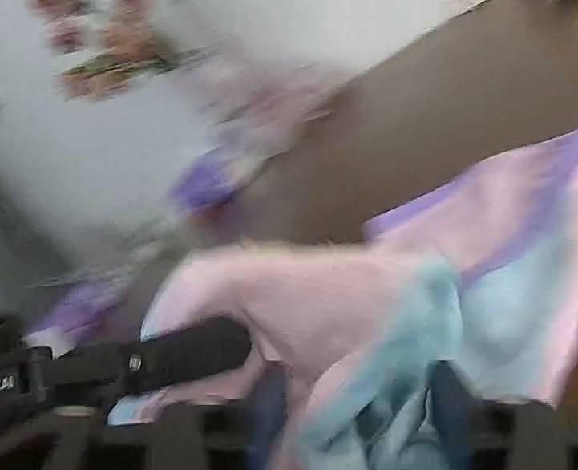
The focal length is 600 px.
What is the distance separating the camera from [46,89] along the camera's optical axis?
1857 millimetres

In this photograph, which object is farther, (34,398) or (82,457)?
(34,398)

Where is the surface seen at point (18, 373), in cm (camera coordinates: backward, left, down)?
(-18.9, 9.5, 4.7)

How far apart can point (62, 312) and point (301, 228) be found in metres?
0.65

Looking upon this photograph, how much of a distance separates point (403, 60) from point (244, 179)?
324mm

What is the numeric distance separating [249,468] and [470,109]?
0.40 meters

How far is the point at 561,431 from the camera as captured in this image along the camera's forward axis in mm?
82

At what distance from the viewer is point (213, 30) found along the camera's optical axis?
3.855 feet

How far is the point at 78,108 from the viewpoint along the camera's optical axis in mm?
1826

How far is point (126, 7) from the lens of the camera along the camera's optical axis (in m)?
1.07

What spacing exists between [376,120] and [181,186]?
1.628 ft

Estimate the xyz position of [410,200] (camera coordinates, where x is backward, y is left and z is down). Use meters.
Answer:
(-0.385, -0.079, -0.022)

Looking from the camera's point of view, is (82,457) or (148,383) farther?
(148,383)

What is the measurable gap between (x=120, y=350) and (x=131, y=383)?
1.2 cm

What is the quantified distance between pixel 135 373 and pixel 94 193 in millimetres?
2136

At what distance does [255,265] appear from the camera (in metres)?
0.20

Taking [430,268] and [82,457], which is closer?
[82,457]

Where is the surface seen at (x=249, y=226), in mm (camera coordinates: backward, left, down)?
(-697, 46, -10)

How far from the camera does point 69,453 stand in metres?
0.08

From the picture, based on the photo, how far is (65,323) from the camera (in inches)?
39.45

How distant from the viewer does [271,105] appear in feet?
3.42
